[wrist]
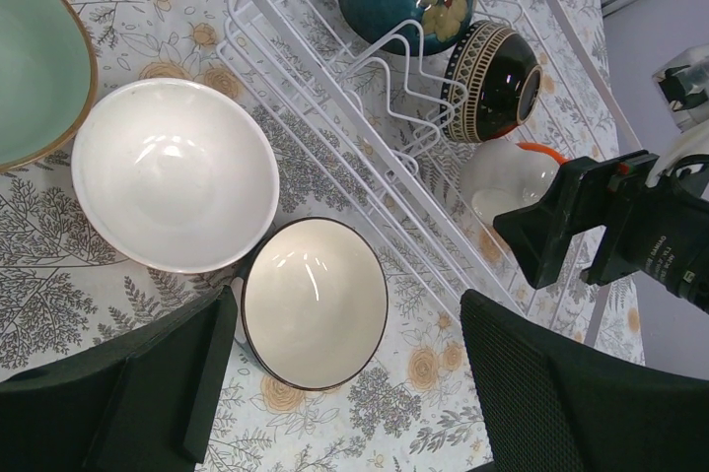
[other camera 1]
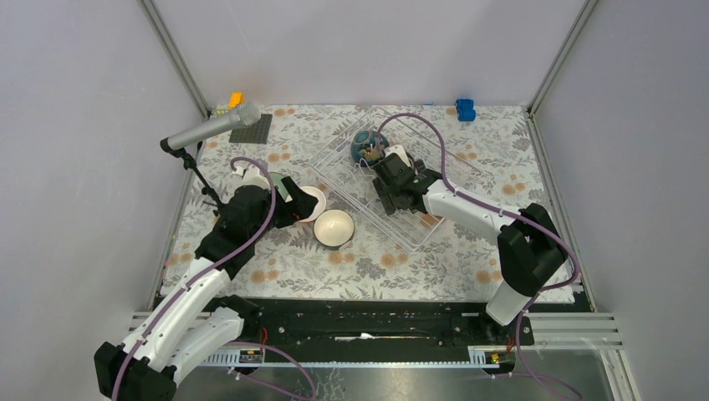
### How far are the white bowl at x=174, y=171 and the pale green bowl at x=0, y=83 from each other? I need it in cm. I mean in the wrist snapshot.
10.6

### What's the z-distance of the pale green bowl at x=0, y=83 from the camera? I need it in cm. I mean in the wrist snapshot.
24.7

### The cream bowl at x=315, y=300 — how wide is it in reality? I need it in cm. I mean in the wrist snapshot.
11.5

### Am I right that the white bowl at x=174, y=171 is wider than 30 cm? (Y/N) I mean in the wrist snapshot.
N.

